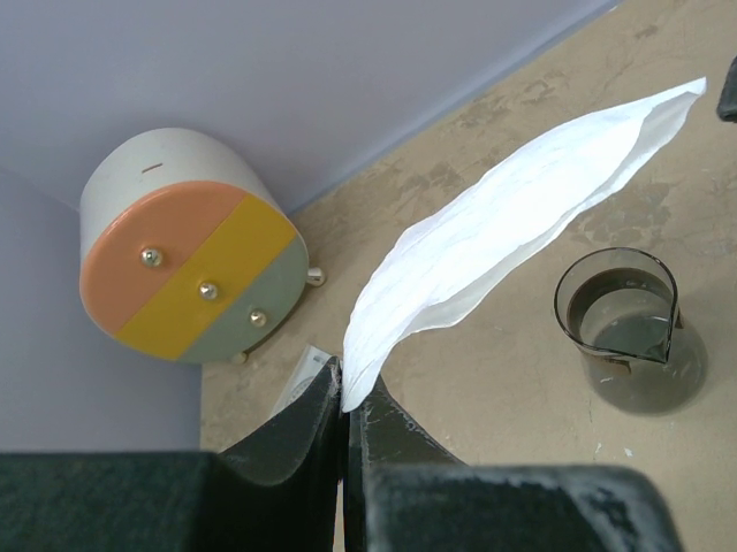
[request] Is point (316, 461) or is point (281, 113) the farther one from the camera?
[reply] point (281, 113)
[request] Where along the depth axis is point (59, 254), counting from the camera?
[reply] around 25.7 inches
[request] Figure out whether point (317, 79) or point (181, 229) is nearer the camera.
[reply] point (181, 229)
